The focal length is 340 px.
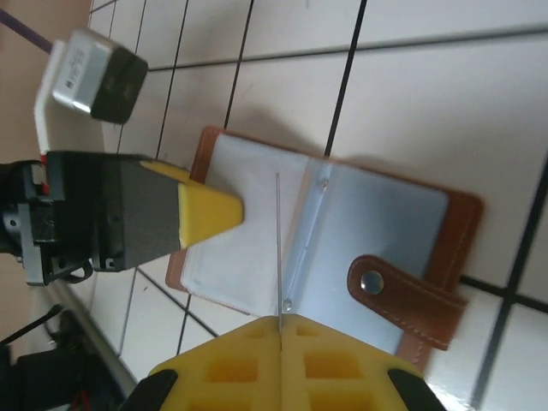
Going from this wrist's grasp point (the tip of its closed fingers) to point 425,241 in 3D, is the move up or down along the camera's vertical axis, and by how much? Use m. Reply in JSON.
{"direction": "up", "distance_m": 0.020}

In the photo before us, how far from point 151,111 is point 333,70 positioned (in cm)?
22.3

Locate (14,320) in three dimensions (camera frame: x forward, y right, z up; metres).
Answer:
(0.615, -0.477, -0.205)

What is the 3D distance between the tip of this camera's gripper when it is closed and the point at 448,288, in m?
0.082

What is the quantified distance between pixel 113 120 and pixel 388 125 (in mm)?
154

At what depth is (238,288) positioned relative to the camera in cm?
19.8

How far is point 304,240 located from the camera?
0.187m

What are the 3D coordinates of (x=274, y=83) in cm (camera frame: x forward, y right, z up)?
(22.5, 0.0, 8.4)

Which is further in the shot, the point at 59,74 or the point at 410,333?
the point at 59,74

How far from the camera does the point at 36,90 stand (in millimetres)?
544

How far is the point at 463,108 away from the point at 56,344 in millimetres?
535

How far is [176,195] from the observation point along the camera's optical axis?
0.173 metres

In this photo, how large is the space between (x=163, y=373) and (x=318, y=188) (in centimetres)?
13.9

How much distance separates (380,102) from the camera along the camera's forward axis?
0.171m

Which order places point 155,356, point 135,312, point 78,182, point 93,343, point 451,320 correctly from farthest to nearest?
point 93,343 → point 135,312 → point 155,356 → point 78,182 → point 451,320

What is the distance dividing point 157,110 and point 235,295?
0.225 meters

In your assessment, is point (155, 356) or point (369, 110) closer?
point (369, 110)

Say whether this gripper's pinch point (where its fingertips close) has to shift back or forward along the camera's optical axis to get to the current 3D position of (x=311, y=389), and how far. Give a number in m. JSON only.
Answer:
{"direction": "back", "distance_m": 0.035}

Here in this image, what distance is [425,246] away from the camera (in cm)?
14.4

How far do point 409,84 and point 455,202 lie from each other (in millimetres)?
62

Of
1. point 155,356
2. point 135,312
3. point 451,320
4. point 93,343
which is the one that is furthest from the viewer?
point 93,343

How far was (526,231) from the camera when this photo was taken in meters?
0.125

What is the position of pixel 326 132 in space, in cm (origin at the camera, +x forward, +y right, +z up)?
(19.3, 3.0, 4.4)

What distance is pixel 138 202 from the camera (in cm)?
17.5

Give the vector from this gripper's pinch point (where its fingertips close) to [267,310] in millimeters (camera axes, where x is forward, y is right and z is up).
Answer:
(101, -6, -24)

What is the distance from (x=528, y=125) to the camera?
5.03 inches

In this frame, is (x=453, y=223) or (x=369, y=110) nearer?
(x=453, y=223)
